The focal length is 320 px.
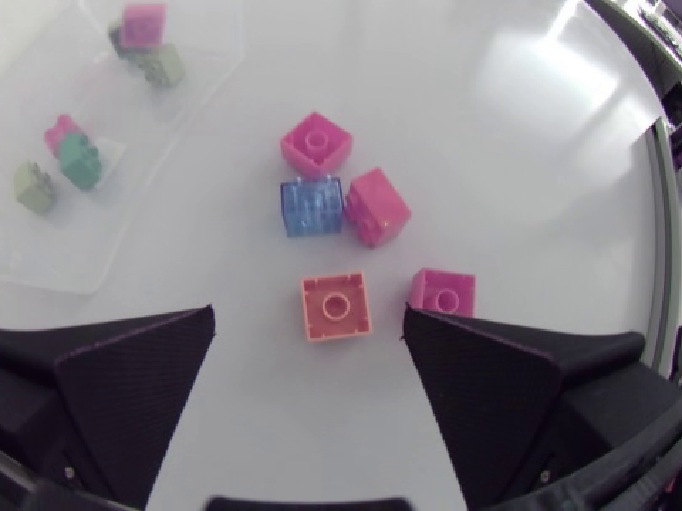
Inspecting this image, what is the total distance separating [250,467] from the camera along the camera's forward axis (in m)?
0.147

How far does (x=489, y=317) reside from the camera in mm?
180

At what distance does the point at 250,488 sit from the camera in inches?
5.62

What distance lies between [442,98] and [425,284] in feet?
0.503

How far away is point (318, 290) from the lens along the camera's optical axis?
0.161m

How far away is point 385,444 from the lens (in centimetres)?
15.6

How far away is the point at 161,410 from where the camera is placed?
0.066m

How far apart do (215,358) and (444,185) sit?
0.577 ft

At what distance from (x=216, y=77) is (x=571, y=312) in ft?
1.061

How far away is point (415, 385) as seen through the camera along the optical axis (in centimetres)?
16.7

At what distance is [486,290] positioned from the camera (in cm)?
18.5

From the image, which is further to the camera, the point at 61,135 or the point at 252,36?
the point at 252,36

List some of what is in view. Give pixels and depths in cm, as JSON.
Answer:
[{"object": "orange brick", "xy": [334, 308], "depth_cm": 15.9}, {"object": "light blue brick", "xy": [310, 206], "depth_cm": 16.0}]

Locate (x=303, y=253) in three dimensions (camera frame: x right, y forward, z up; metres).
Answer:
(-0.021, 0.183, 0.001)

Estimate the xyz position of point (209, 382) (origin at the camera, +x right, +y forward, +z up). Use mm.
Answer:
(-71, 158, -72)

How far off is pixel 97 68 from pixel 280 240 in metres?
0.278

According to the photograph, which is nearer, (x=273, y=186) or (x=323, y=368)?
(x=323, y=368)

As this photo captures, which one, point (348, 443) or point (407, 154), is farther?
point (407, 154)
